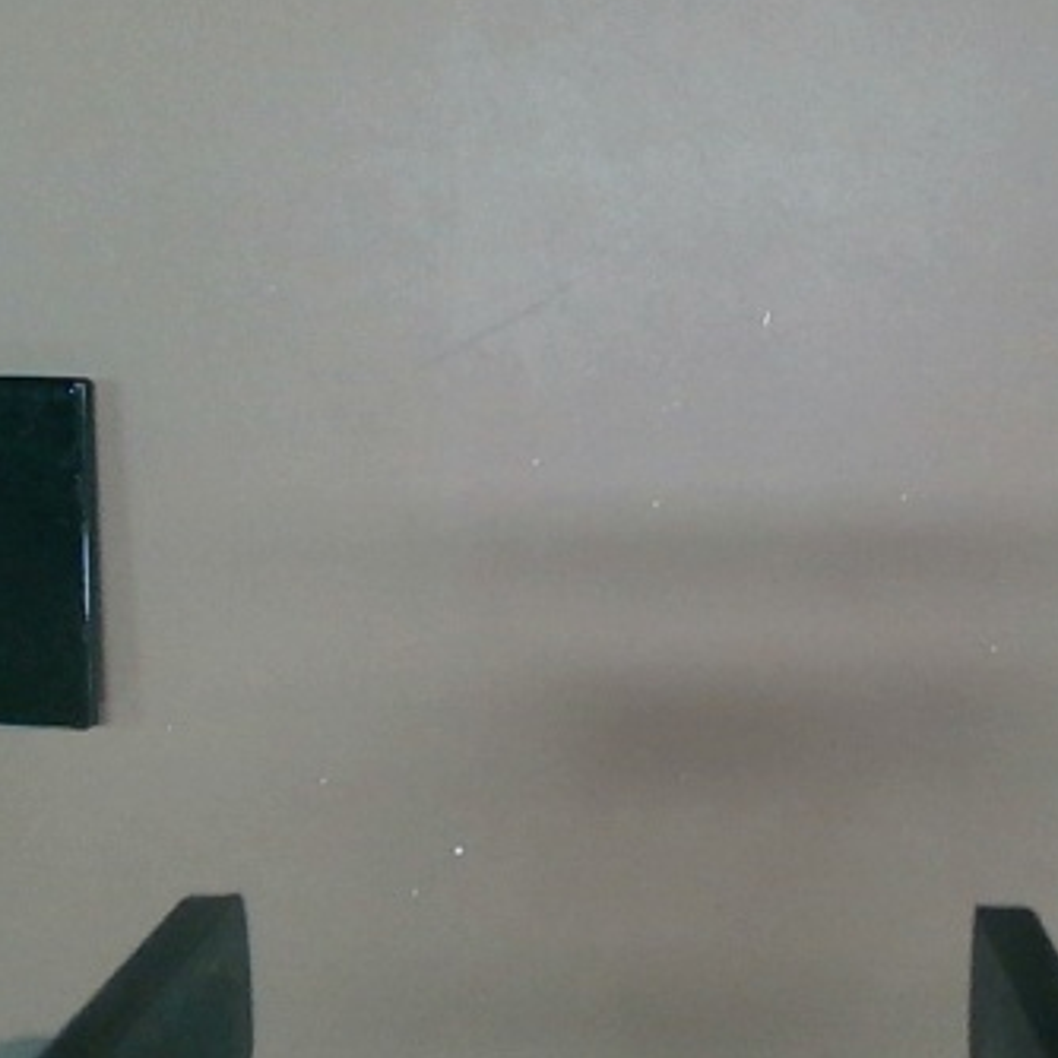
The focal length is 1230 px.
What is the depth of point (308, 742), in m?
0.552
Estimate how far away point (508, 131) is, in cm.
51.7
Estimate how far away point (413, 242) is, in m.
0.523
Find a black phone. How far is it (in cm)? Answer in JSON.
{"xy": [11, 457], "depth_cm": 53.1}
